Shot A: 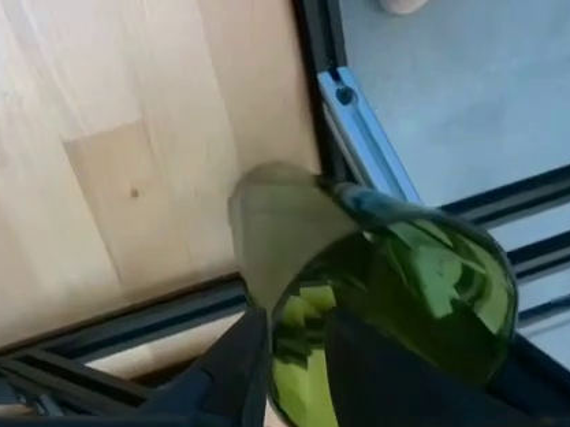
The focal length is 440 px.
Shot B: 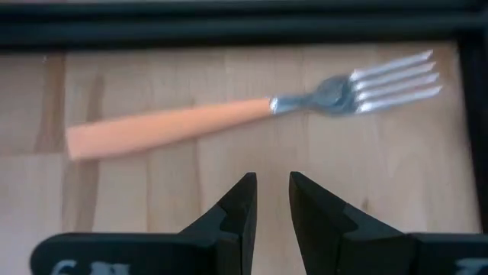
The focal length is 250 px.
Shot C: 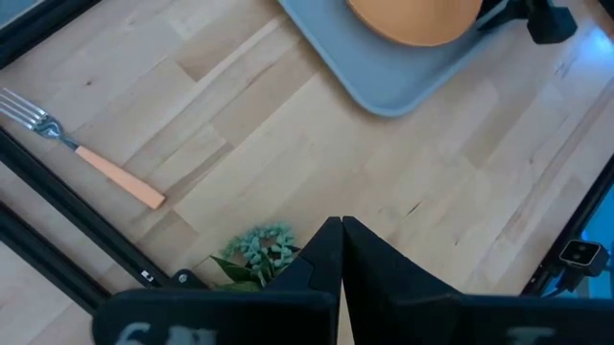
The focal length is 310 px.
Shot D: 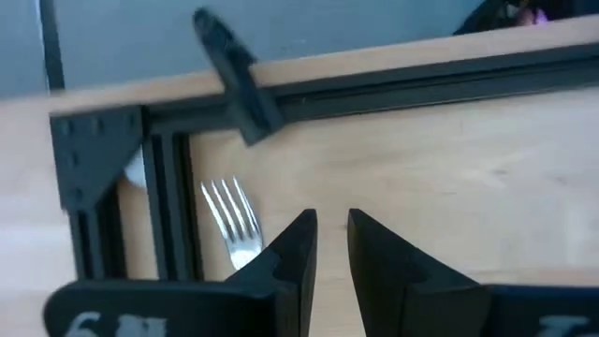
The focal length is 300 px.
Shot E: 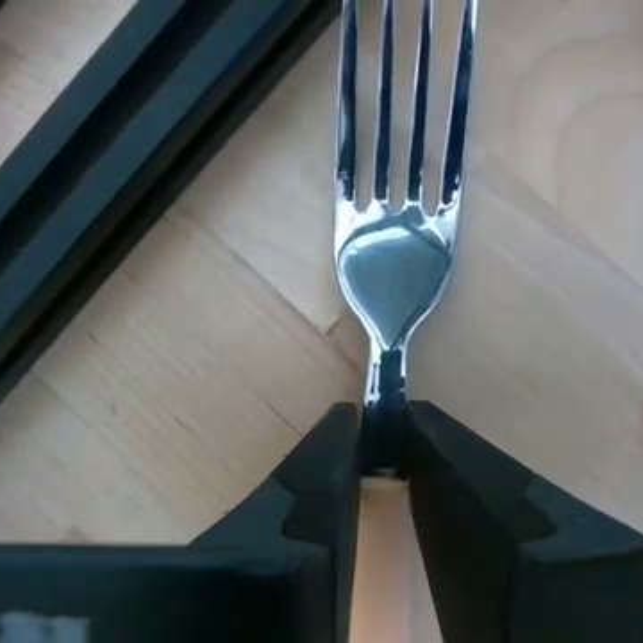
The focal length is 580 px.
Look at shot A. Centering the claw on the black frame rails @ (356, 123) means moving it 0.052 metres to the right and 0.037 metres up.
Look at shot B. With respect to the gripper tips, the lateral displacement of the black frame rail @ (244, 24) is 0.011 metres to the left.
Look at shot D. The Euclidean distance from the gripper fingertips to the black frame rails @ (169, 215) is 0.111 metres.
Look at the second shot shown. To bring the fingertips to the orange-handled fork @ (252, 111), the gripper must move 0.007 metres to the left, 0.022 metres up and 0.043 metres forward.
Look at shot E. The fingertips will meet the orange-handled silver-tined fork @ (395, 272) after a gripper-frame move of 0.004 metres to the right, 0.029 metres up and 0.006 metres forward.
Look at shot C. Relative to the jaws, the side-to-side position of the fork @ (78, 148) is 0.275 metres to the left.
